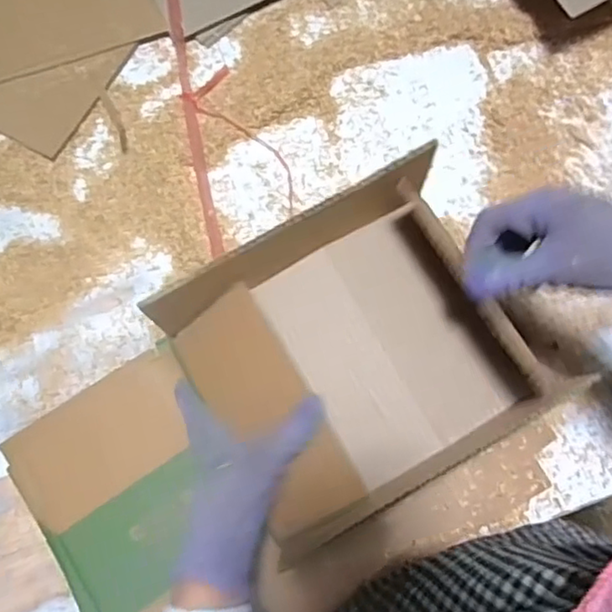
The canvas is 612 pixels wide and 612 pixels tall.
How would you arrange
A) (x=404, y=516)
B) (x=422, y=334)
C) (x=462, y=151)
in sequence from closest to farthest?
1. (x=422, y=334)
2. (x=404, y=516)
3. (x=462, y=151)

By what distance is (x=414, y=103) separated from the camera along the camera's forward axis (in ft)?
2.379

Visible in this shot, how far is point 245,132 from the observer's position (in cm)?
71.5

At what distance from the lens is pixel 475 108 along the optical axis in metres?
0.717

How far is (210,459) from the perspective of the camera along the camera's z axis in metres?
0.434

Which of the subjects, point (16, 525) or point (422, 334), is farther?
point (16, 525)

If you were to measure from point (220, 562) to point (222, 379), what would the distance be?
0.462 feet

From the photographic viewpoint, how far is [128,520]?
0.559 meters

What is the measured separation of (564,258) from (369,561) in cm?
31.8

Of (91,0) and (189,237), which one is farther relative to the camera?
(91,0)

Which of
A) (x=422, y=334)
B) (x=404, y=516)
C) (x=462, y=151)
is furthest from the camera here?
(x=462, y=151)

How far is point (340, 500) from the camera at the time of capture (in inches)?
18.46

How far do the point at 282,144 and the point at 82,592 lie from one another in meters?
0.500

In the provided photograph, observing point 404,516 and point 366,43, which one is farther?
point 366,43

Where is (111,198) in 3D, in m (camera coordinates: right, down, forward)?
(-0.221, -0.122, 0.707)

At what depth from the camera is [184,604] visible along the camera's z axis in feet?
1.251

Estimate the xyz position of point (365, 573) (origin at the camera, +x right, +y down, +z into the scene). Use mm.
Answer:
(53, 236, 547)

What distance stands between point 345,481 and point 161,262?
13.38 inches

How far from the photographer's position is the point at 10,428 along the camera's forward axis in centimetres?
64.8

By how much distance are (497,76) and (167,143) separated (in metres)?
0.391

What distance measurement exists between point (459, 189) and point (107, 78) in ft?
1.424

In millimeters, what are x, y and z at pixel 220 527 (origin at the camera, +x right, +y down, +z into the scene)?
(-55, 144, 405)

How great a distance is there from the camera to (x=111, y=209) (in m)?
0.704
